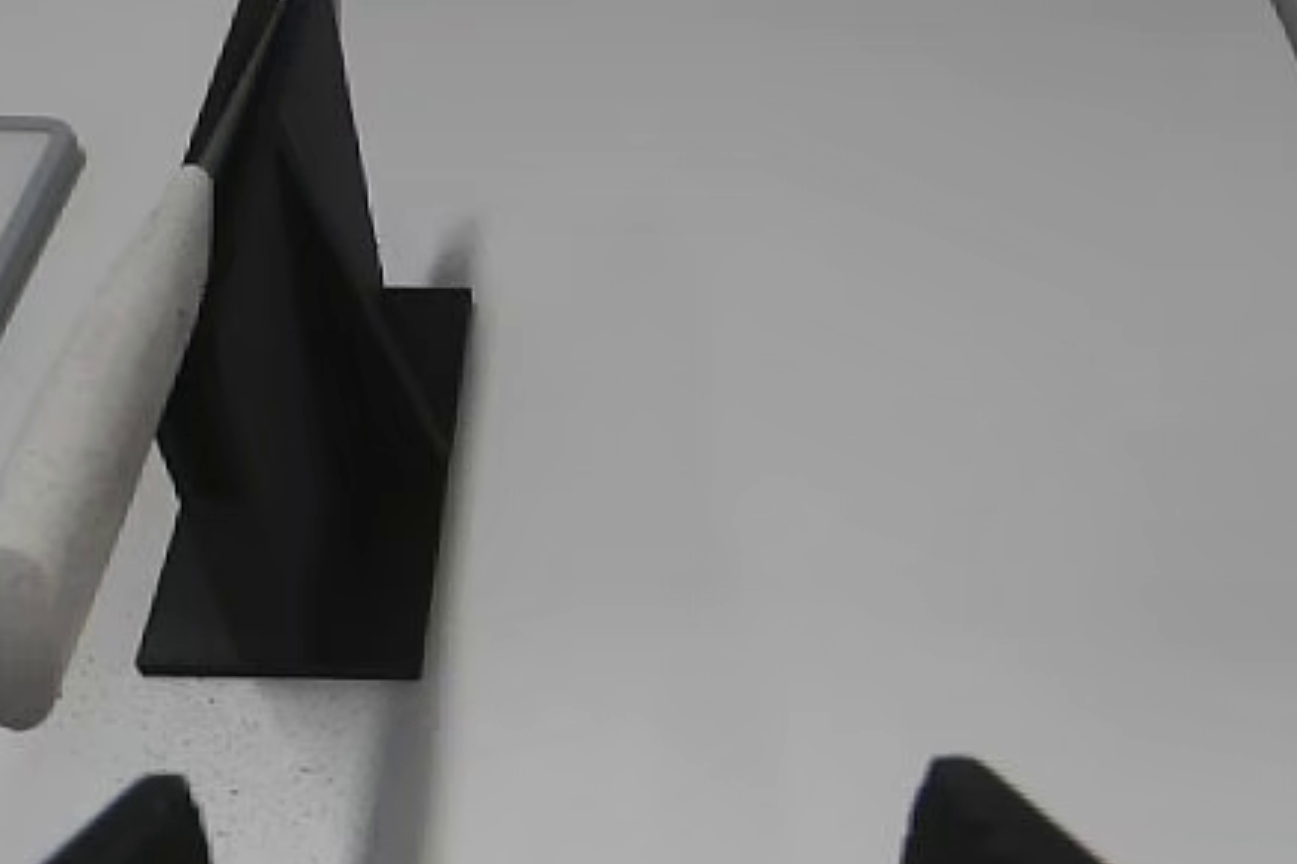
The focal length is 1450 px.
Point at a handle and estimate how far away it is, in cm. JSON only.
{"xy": [90, 437], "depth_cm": 24.8}
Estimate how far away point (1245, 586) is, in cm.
40.1
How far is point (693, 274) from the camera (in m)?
0.490
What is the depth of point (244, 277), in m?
0.327
